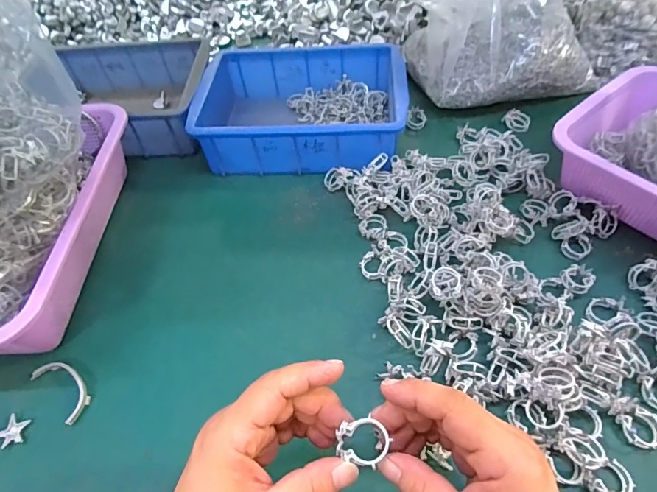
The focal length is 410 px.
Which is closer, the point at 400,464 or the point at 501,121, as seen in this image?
the point at 400,464

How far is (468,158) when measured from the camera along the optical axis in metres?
0.465

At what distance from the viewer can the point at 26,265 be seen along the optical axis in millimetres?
351

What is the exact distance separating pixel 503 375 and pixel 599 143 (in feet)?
0.908

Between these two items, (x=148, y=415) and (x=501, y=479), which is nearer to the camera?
(x=501, y=479)

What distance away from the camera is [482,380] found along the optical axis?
0.312 meters

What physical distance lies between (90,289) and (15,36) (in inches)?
20.14

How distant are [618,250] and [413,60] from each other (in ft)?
1.157

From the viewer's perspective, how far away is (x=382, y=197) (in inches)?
17.00

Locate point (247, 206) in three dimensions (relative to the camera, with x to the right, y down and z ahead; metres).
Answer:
(-0.093, -0.045, 0.471)

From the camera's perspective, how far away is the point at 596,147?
42.4 centimetres

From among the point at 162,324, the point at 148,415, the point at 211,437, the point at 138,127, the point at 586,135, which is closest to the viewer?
the point at 211,437

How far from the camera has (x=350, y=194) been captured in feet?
1.490

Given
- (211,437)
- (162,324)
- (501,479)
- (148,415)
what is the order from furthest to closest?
(162,324)
(148,415)
(211,437)
(501,479)

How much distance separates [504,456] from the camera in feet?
0.632

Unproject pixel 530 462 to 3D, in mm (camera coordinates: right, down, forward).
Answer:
(93, 100, 190)

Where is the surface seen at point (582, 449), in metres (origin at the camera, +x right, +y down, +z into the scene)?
(0.181, 0.145, 0.293)

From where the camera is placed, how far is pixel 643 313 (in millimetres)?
351

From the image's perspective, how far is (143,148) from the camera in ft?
1.693

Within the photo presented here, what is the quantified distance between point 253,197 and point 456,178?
23.0 cm

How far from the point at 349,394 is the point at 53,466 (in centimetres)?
23.3

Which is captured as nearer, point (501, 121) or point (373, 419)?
point (373, 419)

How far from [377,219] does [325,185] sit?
80 millimetres
